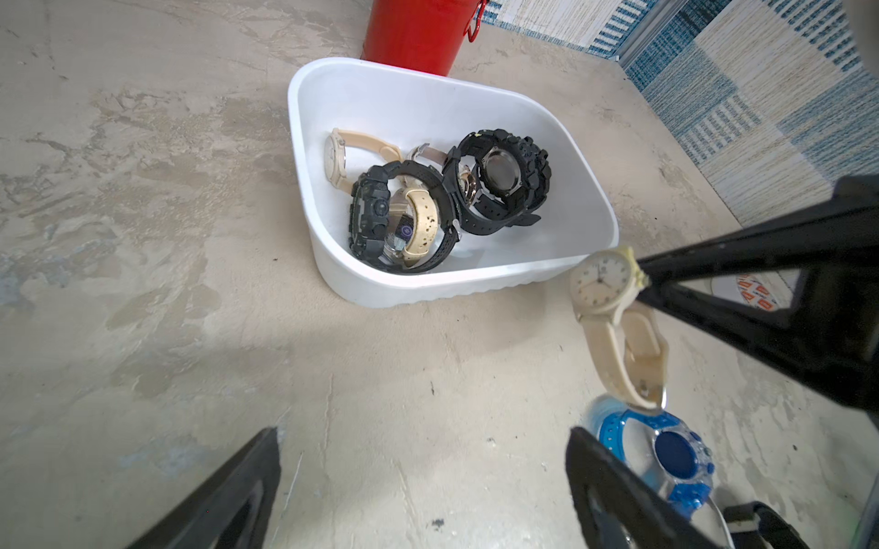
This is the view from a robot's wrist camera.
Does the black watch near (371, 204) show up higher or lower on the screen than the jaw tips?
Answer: The black watch near (371, 204) is higher in the 2D image.
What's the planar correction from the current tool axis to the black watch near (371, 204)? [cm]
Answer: It's 3 centimeters left and 4 centimeters up in the gripper's frame.
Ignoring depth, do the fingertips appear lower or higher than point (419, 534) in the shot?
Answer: The fingertips are higher in the shot.
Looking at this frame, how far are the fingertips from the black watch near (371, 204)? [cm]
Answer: My estimate: 13 centimeters.
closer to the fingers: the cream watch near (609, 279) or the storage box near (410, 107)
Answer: Go with the cream watch.
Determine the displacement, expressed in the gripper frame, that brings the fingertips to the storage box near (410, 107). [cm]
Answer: The fingertips will meet the storage box near (410, 107) after a gripper-frame move of 1 centimeter left, 8 centimeters up and 21 centimeters forward.
